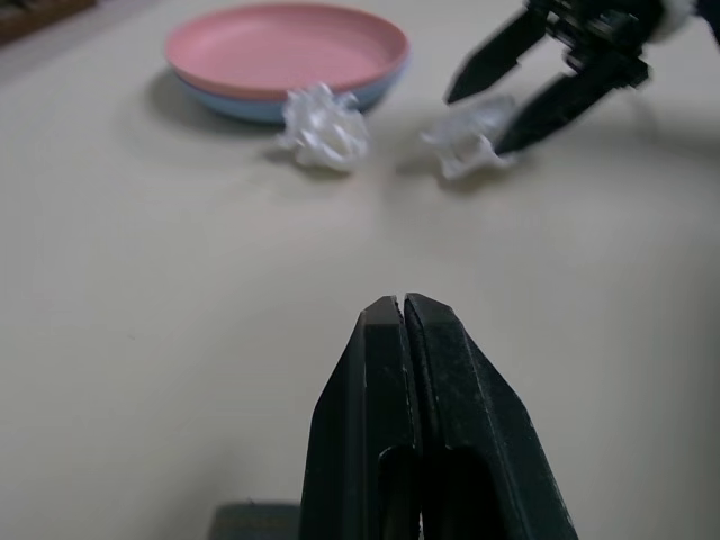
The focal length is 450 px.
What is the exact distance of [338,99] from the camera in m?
0.291

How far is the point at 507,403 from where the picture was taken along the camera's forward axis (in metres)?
0.065

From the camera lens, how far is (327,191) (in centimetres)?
26.2

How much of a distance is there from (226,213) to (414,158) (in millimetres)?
121

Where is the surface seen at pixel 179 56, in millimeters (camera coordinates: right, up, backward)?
(-141, 167, -343)

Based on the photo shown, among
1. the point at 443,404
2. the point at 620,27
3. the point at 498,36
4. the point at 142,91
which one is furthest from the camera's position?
the point at 142,91

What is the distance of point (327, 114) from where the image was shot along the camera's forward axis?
0.261m

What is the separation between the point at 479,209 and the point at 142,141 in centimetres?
23.1

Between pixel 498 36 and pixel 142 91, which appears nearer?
pixel 498 36

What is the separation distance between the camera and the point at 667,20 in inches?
8.64

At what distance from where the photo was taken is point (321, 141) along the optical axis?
26.1 centimetres

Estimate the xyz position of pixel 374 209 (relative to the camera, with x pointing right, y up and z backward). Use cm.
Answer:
(0.8, 3.4, -25.0)

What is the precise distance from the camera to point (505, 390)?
0.067 metres

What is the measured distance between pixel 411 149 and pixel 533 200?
86mm

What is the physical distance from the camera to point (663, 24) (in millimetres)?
220

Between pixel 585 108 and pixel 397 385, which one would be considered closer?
pixel 397 385

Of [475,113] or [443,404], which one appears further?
[475,113]

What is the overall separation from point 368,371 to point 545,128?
0.214 metres

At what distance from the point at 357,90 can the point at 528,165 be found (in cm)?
12.4

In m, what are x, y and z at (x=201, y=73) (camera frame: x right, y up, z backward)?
(-0.123, 0.154, -0.342)

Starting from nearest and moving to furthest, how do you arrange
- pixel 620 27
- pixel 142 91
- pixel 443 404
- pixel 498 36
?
pixel 443 404 < pixel 620 27 < pixel 498 36 < pixel 142 91

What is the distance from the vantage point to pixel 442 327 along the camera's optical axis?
0.075 metres

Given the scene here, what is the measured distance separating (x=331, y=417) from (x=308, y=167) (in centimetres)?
23.3
